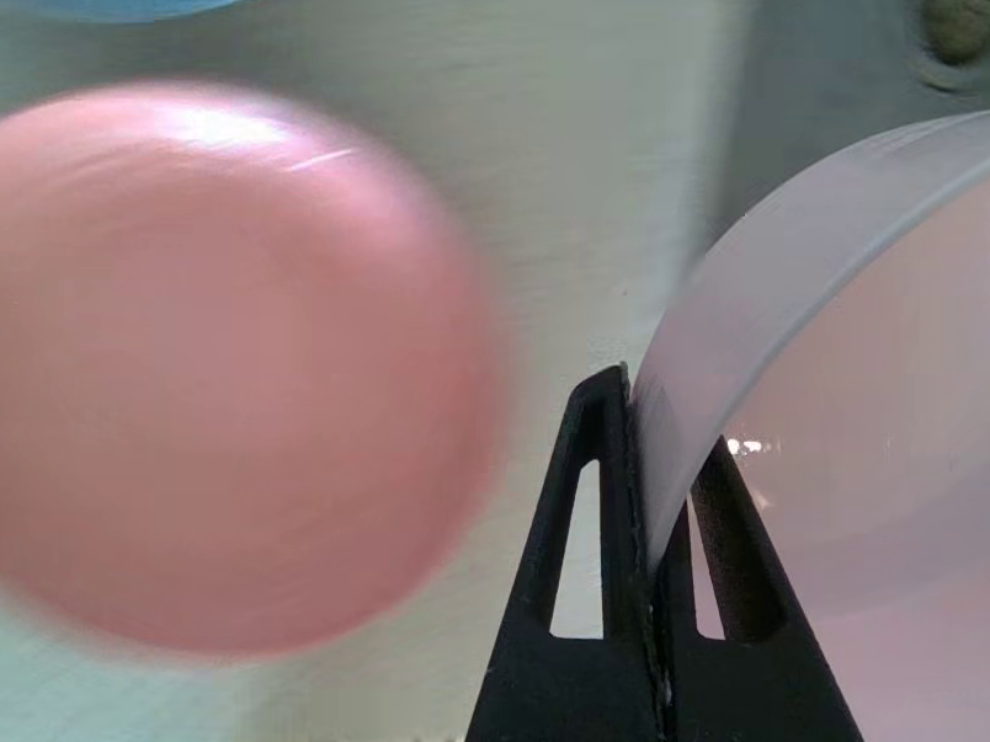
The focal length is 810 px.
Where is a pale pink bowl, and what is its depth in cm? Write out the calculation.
Location: (161, 329)
Opposite edges: (38, 604), (320, 115)
Size in the image = sqrt((320 - 38)^2 + (604 - 115)^2) = 564 px
Actual size: about 20.3 cm
Distance = focal length * actual size / size in the image = 810 * 20.3 / 564 = 29.2 cm
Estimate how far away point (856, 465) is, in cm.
17.8
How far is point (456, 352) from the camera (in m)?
0.306
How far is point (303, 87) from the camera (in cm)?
26.0
